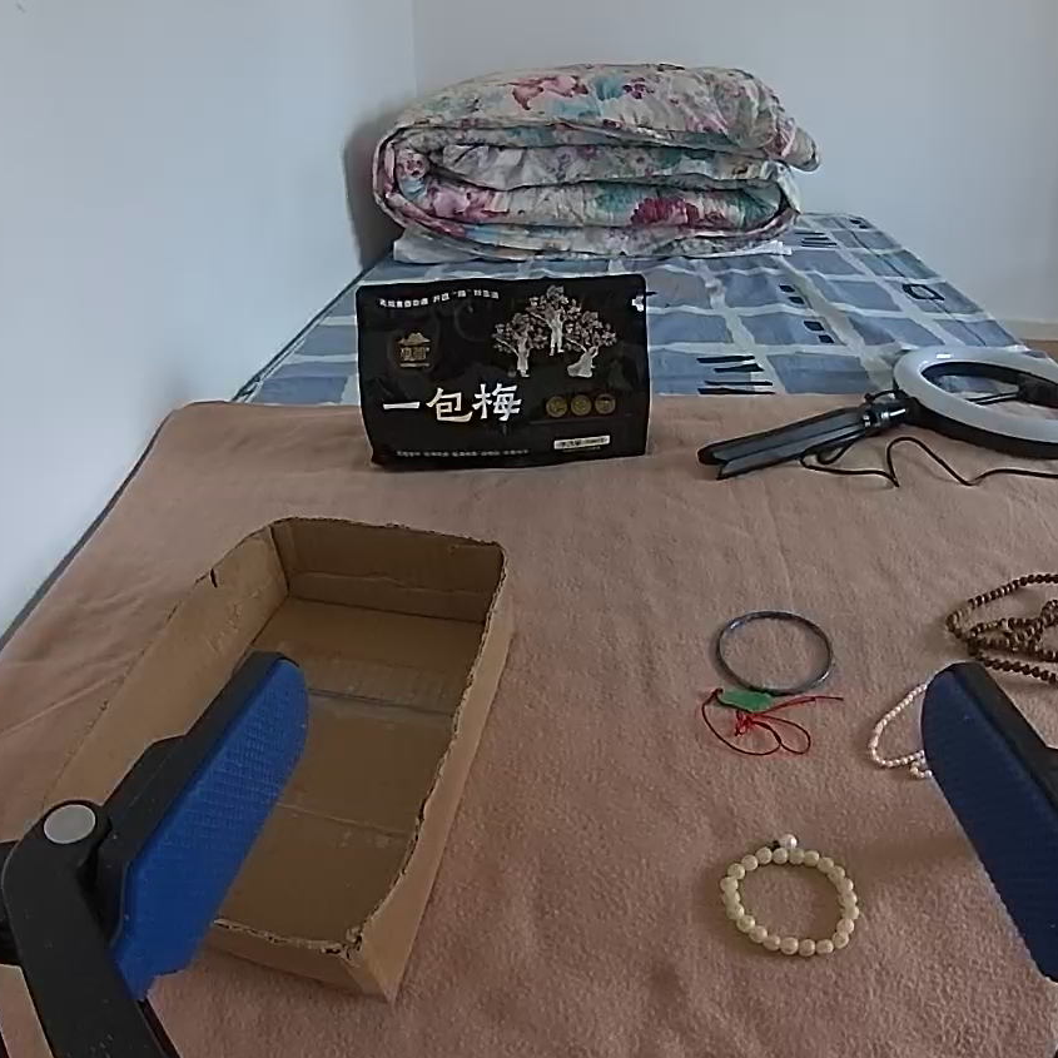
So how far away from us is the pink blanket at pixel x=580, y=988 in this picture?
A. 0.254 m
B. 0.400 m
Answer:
A. 0.254 m
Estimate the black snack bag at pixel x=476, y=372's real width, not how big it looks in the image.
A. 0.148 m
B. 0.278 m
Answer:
A. 0.148 m
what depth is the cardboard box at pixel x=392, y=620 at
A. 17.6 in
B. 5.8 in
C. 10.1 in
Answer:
A. 17.6 in
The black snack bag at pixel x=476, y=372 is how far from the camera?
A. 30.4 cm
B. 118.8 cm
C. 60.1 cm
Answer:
C. 60.1 cm
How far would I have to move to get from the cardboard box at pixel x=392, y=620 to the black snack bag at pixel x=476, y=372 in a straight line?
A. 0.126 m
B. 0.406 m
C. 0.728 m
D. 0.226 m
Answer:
D. 0.226 m
